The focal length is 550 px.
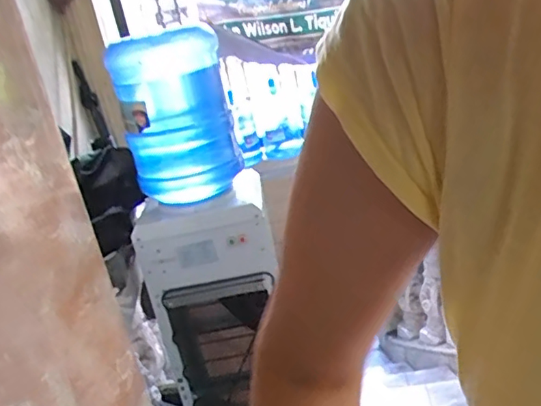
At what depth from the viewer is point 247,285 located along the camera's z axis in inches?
51.13

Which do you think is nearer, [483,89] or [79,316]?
[483,89]

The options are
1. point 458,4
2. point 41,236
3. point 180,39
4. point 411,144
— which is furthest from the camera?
point 180,39

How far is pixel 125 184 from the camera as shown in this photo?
4.546 feet

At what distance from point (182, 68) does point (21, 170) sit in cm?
53.9

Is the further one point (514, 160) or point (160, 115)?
point (160, 115)

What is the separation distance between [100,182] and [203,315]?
41.7 centimetres

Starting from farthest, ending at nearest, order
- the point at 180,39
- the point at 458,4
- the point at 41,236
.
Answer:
1. the point at 180,39
2. the point at 41,236
3. the point at 458,4

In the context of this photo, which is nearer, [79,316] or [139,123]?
[79,316]

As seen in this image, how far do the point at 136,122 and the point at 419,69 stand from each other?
3.426 ft

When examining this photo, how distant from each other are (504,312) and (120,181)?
124.7 centimetres

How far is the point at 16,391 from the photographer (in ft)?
1.896

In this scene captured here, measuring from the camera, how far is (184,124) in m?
1.175

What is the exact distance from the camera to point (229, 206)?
4.179 feet

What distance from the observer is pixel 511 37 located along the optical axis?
196mm

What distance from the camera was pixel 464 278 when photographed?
247 mm

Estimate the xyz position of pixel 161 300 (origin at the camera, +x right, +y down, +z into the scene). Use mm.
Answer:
(-260, 232, 1301)

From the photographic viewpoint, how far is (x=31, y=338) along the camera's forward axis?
0.622m

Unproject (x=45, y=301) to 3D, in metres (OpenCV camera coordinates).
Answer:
(-0.272, 0.119, 0.659)

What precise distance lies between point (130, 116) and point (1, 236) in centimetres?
64.6

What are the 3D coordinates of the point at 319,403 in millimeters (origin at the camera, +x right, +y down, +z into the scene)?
(32, 130, 353)

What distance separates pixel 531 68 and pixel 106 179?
4.209 ft

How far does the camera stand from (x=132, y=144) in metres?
1.241
